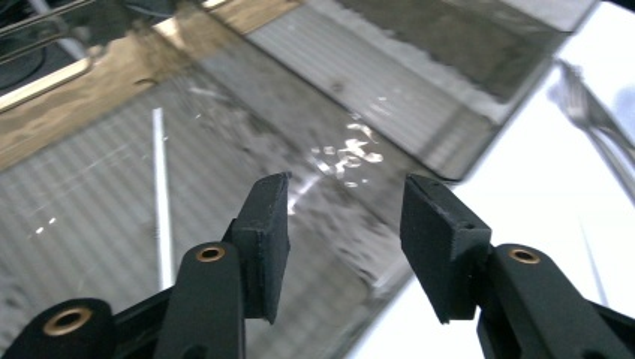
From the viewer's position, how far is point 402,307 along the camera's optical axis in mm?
210

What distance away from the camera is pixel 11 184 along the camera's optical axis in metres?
0.221

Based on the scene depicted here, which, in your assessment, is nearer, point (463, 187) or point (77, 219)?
point (77, 219)

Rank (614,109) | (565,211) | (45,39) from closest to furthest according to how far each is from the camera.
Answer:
(45,39), (565,211), (614,109)

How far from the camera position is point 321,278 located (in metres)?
0.211

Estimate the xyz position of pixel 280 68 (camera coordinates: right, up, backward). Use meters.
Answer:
(-0.023, 0.070, -0.202)

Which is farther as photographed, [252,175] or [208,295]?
[252,175]

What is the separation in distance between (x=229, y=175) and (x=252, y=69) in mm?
78

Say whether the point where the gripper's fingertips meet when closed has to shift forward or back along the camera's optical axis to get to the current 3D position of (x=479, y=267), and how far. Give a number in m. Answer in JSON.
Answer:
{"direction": "back", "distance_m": 0.041}

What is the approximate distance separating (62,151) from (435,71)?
1.066ft

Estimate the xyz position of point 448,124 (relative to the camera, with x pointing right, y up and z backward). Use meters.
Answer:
(0.116, 0.049, -0.288)

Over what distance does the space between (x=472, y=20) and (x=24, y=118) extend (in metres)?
0.342

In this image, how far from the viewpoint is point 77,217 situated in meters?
0.215

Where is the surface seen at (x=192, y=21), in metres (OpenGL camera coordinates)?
(-0.096, 0.121, -0.247)

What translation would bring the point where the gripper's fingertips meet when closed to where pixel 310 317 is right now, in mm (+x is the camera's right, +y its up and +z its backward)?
(-14, -77, -86)

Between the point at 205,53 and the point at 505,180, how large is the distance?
26.7 cm

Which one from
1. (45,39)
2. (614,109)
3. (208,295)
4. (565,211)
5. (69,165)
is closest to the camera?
(208,295)

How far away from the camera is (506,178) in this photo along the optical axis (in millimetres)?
266

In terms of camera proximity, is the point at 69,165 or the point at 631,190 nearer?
the point at 69,165

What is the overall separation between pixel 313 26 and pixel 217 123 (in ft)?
0.565

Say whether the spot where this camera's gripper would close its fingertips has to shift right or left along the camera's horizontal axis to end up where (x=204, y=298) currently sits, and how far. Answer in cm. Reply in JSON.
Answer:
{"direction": "left", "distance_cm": 2.9}

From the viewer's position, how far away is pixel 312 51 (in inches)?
12.56

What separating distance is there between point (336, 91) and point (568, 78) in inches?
9.62

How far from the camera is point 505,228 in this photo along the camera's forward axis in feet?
0.801

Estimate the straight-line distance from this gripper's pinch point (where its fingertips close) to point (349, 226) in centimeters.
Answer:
8.2

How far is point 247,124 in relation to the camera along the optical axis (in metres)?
0.196

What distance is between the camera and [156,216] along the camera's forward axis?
0.220 meters
